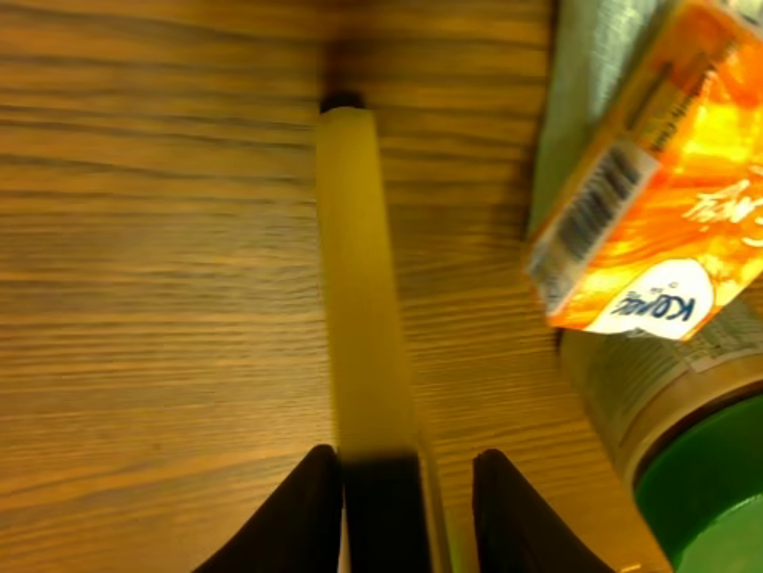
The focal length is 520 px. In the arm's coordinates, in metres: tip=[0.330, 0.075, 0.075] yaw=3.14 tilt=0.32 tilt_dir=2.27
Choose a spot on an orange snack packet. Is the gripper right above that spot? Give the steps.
Orange snack packet: at (747, 128)
Going straight down, the gripper lands at: (359, 237)
Error right in the image ≈ 0.072 m
Error up in the image ≈ 0.048 m
Image right, in the arm's axes = (cos(yaw), sin(yaw)) = (cos(3.14), sin(3.14)) = (-1.000, 0.002)
Image up, in the arm's axes = (-sin(yaw), cos(yaw)) = (-0.002, -1.000)
Move = error right × image right + error up × image up = 0.072 × (-1.000, 0.002) + 0.048 × (-0.002, -1.000) = (-0.072, -0.048) m
New position = tip + move = (0.330, 0.075) + (-0.072, -0.048) = (0.258, 0.027) m
Distance to move = √((-0.072)² + (-0.048)²) = 0.087 m
Lined up (within 0.02 m)? 0.087 ≥ 0.02, so no
